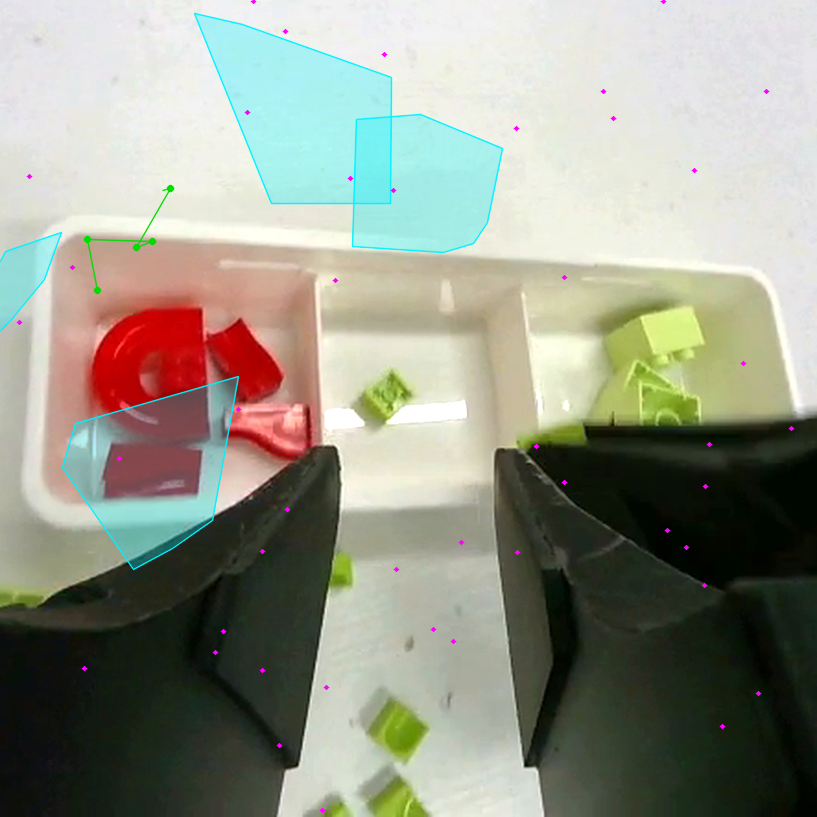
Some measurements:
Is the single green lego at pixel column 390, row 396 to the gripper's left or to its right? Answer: left
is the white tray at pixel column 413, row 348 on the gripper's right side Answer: no
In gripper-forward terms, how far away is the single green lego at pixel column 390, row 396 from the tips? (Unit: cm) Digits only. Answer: 10.3
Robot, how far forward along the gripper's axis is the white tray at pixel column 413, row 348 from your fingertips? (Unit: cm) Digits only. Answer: 13.2
